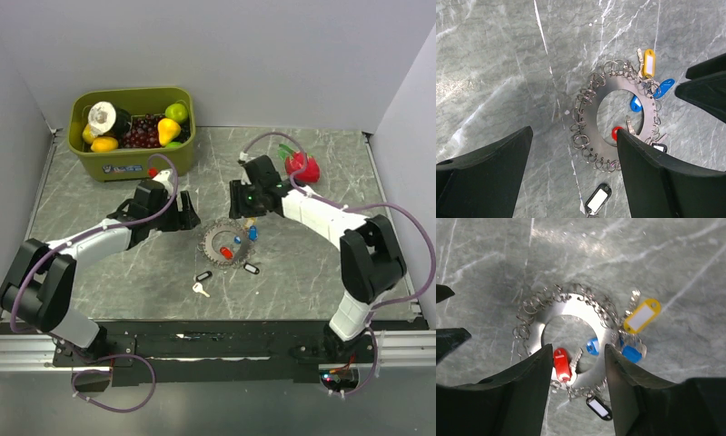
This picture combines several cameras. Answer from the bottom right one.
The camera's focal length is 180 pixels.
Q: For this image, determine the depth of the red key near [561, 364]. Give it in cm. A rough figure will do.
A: 25 cm.
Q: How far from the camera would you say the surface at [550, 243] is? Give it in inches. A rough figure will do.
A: 9 in.
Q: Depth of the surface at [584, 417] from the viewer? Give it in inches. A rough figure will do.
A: 11 in.
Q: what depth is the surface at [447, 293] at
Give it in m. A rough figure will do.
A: 0.20 m.
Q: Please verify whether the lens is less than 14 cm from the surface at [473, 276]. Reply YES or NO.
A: NO.
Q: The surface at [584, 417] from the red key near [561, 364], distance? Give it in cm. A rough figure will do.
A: 10 cm.
